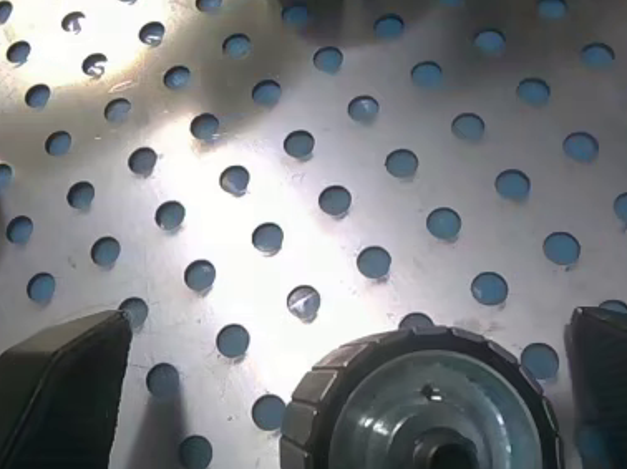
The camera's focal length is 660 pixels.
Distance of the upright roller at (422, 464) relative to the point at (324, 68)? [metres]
0.084m
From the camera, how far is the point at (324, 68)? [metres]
0.136m
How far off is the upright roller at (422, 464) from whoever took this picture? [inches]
3.2in
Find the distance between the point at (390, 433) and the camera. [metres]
0.085m
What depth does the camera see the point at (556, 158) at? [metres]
0.120m
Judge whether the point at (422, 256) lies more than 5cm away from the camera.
yep
